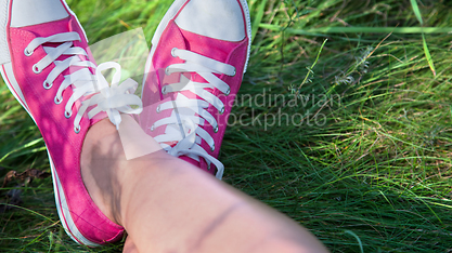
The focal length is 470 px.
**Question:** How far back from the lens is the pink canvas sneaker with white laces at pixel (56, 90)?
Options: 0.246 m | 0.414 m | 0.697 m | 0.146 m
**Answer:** 0.414 m

